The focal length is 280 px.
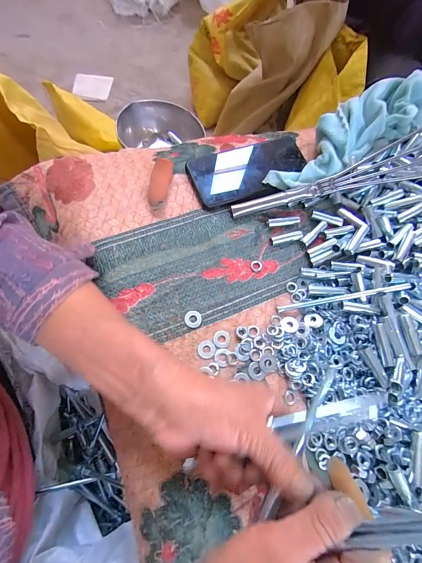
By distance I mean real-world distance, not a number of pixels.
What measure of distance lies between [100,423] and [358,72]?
31.53 inches

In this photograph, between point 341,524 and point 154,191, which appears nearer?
point 341,524

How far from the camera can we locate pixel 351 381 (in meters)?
0.281

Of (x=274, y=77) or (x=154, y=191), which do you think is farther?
(x=274, y=77)

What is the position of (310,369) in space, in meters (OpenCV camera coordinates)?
(0.103, 0.091, 0.285)

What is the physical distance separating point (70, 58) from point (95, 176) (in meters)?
1.152

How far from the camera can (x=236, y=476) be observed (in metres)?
0.202

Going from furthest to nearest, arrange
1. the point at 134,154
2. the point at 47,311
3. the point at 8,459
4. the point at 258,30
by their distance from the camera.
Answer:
the point at 258,30 > the point at 134,154 > the point at 8,459 > the point at 47,311

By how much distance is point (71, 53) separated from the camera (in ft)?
3.702

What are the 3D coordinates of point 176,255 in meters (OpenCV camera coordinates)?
(-0.040, -0.030, 0.335)

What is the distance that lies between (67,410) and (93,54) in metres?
1.330

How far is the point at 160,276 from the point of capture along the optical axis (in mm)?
324

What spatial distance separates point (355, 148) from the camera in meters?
0.376

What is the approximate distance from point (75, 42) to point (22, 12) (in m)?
0.191

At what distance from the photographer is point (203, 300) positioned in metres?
0.321

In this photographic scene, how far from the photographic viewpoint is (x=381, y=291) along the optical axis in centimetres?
29.9

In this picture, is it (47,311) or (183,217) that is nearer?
(47,311)

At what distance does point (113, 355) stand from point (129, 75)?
137.9cm

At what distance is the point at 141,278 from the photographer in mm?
320

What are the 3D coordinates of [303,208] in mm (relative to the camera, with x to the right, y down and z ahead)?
(126, -98, 372)

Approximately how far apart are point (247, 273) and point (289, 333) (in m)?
0.085

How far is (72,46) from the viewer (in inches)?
43.85

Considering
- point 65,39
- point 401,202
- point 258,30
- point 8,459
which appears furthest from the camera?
point 65,39
